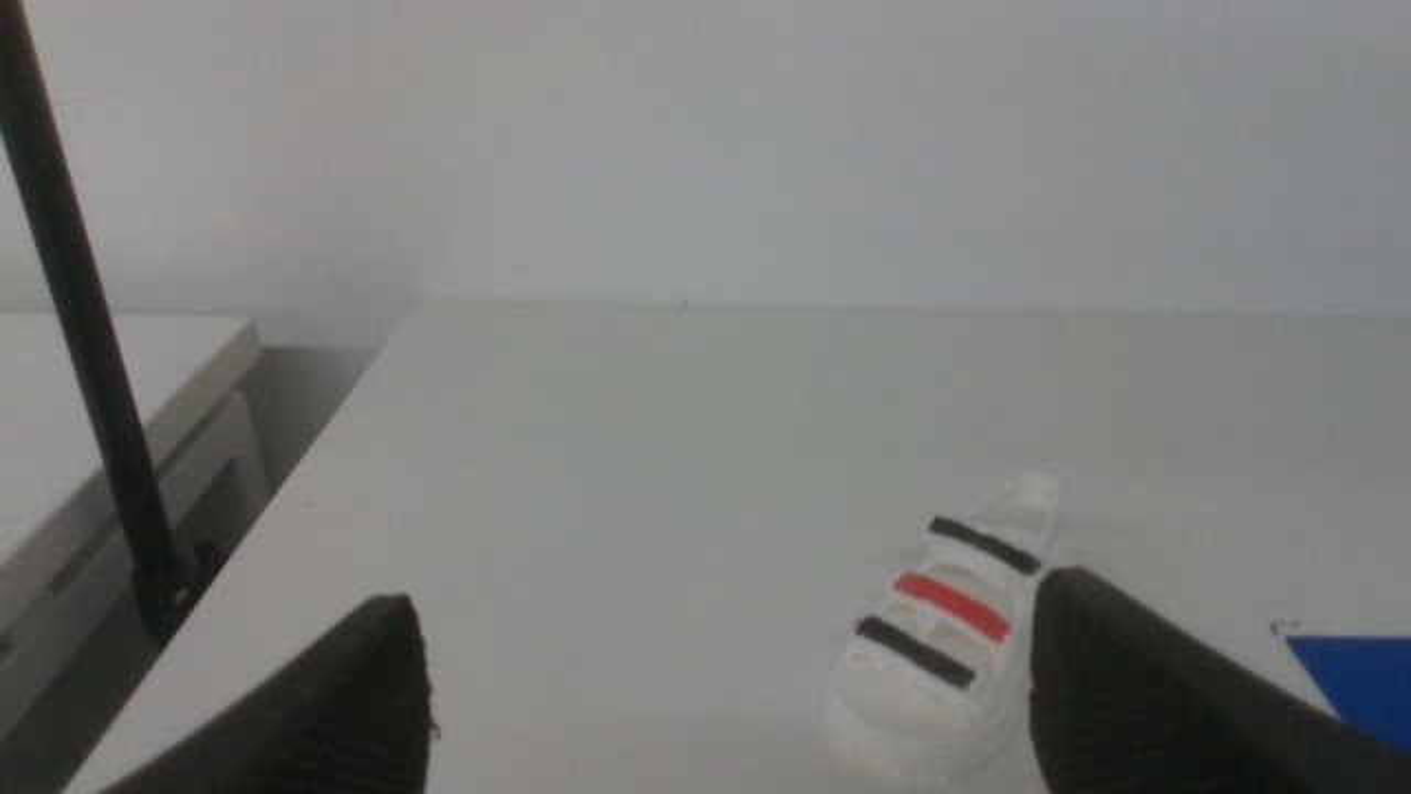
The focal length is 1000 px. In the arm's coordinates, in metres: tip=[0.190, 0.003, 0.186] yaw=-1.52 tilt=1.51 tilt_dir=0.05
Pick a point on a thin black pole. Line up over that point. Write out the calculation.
Thin black pole: pixel (89, 331)
Spot straight below the gripper: below the image
Error right in the image ≈ -0.269 m
Error up in the image ≈ 0.314 m
Image right, in the arm's axes = (cos(yaw), sin(yaw)) = (cos(-1.52), sin(-1.52)) = (0.051, -0.999)
Image up, in the arm's axes = (-sin(yaw), cos(yaw)) = (0.999, 0.051)
Move = error right × image right + error up × image up = -0.269 × (0.051, -0.999) + 0.314 × (0.999, 0.051) = (0.300, 0.285) m
Target = tip + move = (0.190, 0.003) + (0.300, 0.285) = (0.490, 0.288) m
Distance to move = √(0.300² + 0.285²) = 0.414 m
Lined up to begin with (within 0.02 m)? 0.414 ≥ 0.02, so no
